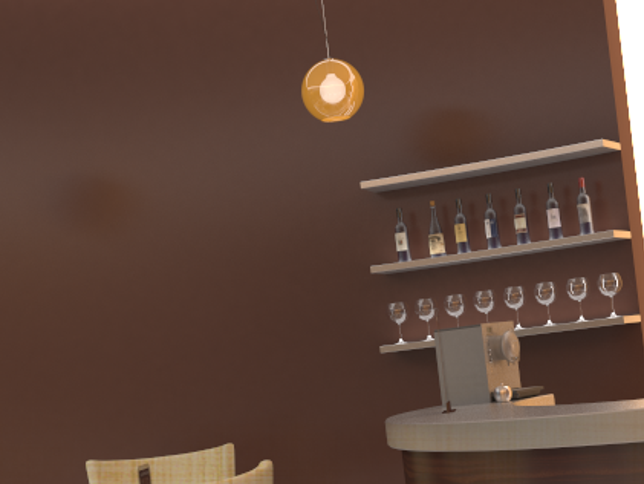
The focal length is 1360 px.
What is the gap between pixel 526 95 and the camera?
7096 millimetres

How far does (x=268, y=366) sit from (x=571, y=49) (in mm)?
2345

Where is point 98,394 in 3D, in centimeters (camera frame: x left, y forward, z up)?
(125, 762, -86)

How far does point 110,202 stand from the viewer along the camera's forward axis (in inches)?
303

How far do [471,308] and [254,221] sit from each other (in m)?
1.32

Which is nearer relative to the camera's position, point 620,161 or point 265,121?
point 620,161

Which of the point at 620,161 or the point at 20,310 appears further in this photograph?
the point at 20,310

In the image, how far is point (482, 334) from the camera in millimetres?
5778

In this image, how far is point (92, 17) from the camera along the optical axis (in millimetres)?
7795

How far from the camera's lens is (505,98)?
715 cm

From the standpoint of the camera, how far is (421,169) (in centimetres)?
733

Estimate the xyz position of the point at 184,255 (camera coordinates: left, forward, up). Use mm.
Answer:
(766, 7629, -77)

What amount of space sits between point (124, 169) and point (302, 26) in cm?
126

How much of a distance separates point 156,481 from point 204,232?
4.99 feet

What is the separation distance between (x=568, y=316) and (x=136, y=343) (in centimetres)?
241

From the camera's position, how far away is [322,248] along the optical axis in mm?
7477

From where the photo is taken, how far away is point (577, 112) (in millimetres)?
6958

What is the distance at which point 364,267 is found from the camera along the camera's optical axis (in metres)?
7.40

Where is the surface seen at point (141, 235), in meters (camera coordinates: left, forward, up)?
(1.01, 7.67, 0.03)

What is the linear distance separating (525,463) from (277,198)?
3.50 meters
